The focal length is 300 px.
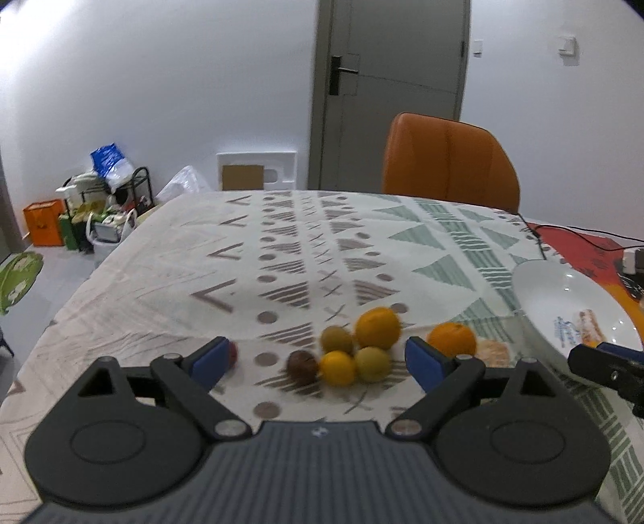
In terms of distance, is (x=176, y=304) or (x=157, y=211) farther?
(x=157, y=211)

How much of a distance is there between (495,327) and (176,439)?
300 millimetres

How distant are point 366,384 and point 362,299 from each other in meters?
0.098

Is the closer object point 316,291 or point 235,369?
point 235,369

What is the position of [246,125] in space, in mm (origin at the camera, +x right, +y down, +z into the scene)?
(-412, -804, 1509)

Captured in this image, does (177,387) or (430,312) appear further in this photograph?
(430,312)

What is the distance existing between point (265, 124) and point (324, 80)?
413mm

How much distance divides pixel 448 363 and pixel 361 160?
5.602 ft

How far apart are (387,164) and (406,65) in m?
1.157

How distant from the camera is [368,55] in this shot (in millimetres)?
1318

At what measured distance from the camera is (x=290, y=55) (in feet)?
4.280

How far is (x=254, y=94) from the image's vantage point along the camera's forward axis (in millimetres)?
1416

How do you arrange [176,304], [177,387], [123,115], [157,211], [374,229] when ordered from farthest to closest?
[123,115]
[157,211]
[374,229]
[176,304]
[177,387]

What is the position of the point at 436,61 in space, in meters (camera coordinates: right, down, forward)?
(0.673, -1.198, 1.328)

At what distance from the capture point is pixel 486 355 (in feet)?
0.708

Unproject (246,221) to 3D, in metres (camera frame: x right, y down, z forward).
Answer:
(-0.105, -0.068, 0.419)

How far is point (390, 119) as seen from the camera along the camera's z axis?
1.528m

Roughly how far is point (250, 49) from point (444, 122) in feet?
3.824

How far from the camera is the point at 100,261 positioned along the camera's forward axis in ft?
4.670

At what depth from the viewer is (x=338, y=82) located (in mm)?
1402

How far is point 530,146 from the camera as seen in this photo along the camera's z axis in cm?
97.0

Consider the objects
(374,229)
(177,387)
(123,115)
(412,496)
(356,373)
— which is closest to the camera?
(412,496)

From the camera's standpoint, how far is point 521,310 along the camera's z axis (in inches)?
9.20
